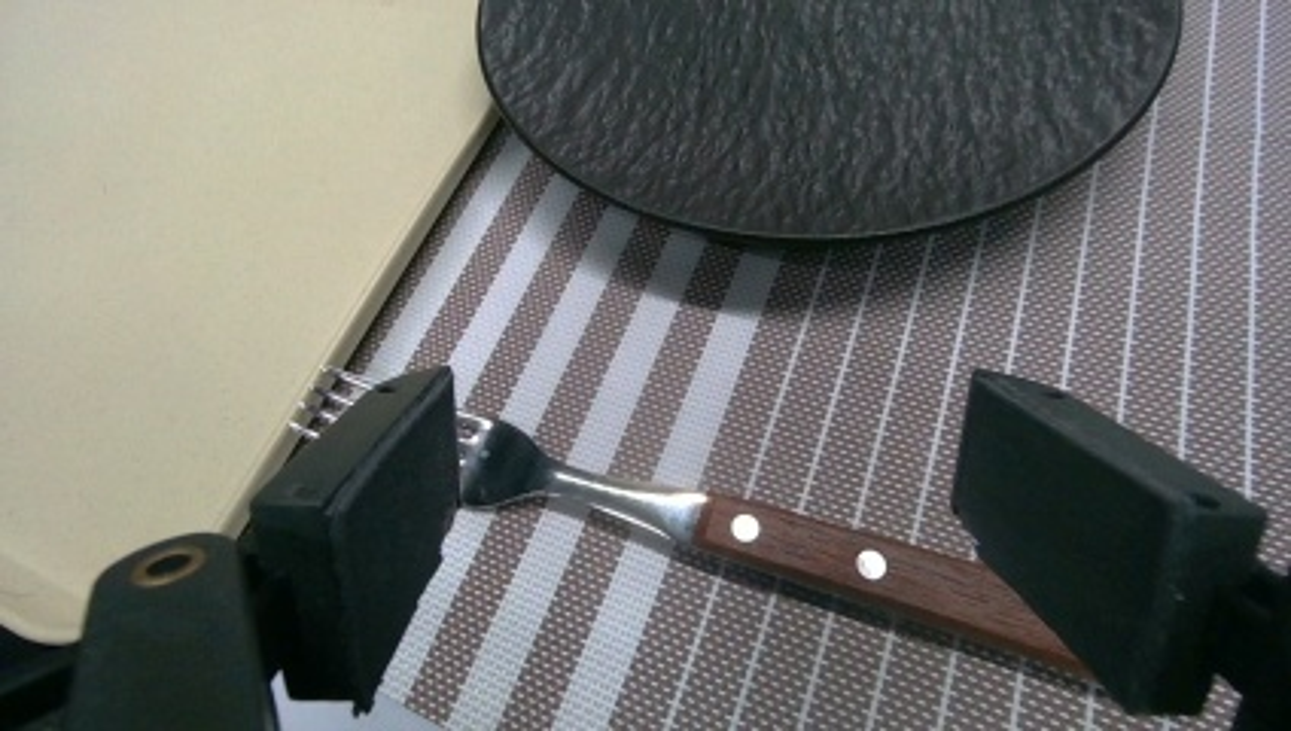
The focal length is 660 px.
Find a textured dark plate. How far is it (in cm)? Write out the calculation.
Location: (771, 120)
Endpoints: (513, 121), (1131, 121)
Apparent span = 1131 − 513 = 618 px
Physical span ≈ 16.6 cm
Distance = focal length × physical span ÷ apparent span = 660 × 16.6 ÷ 618 = 17.7 cm
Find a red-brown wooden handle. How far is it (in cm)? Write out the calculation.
Location: (939, 589)
Endpoints: (889, 610), (910, 546)
Apparent span = √((910 − 889)² + (610 − 546)²) = 67 px
Physical span ≈ 1.4 cm
Distance = focal length × physical span ÷ apparent span = 660 × 1.4 ÷ 67 = 13.8 cm
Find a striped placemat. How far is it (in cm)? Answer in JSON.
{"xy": [738, 373], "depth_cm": 17.5}
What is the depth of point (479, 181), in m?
0.216
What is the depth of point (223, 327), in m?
0.203
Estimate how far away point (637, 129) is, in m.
0.196
